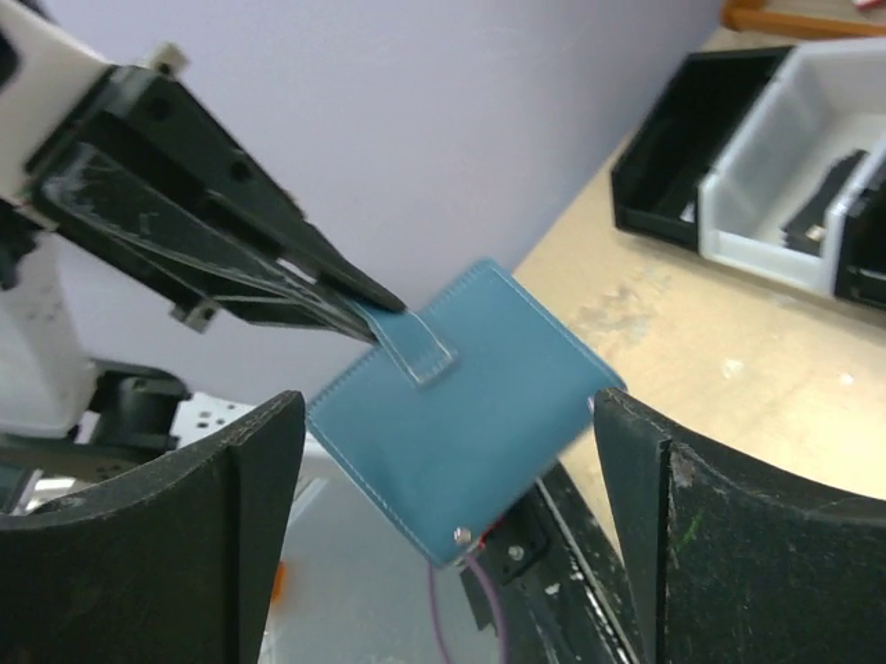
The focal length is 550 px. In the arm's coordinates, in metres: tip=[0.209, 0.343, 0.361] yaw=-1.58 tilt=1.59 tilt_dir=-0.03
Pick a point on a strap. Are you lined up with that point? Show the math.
Strap: at (404, 335)
Spot straight below the gripper: (865, 617)
Gap right in the picture ≈ -0.042 m
Gap up in the picture ≈ 0.058 m
Picture right, in the arm's axes = (cos(yaw), sin(yaw)) = (cos(-1.58), sin(-1.58)) = (-0.009, -1.000)
Picture up, in the arm's axes = (-sin(yaw), cos(yaw)) = (1.000, -0.009)
Move = gap right × picture right + gap up × picture up = -0.042 × (-0.009, -1.000) + 0.058 × (1.000, -0.009) = (0.058, 0.041) m
Target = tip + move = (0.209, 0.343) + (0.058, 0.041) = (0.267, 0.384) m
Length of the move = √(0.058² + 0.041²) = 0.071 m
Lined up (within 0.02 m)? 0.071 ≥ 0.02, so no
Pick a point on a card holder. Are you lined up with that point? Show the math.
Card holder: at (445, 422)
Spot straight below the gripper: (865, 617)
Gap right in the picture ≈ -0.043 m
Gap up in the picture ≈ 0.028 m
Picture right, in the arm's axes = (cos(yaw), sin(yaw)) = (cos(-1.58), sin(-1.58)) = (-0.009, -1.000)
Picture up, in the arm's axes = (-sin(yaw), cos(yaw)) = (1.000, -0.009)
Move = gap right × picture right + gap up × picture up = -0.043 × (-0.009, -1.000) + 0.028 × (1.000, -0.009) = (0.028, 0.043) m
Target = tip + move = (0.209, 0.343) + (0.028, 0.043) = (0.237, 0.386) m
Length of the move = √(0.028² + 0.043²) = 0.051 m
Lined up (within 0.02 m)? 0.051 ≥ 0.02, so no
